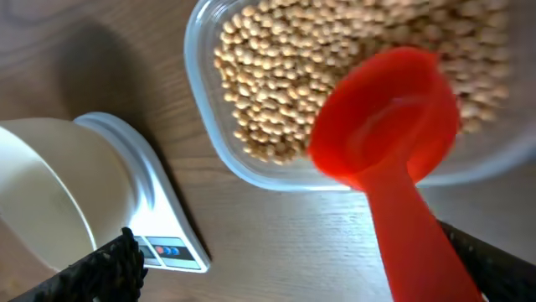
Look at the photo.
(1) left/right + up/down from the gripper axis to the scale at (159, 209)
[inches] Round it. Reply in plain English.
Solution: The in-plane displacement from the gripper axis to the scale at (159, 209) amounts to 5 in left and 5 in down.
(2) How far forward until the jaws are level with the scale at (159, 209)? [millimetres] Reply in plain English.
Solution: Along where the gripper points, the separation between its tips and the scale at (159, 209) is 177 mm.
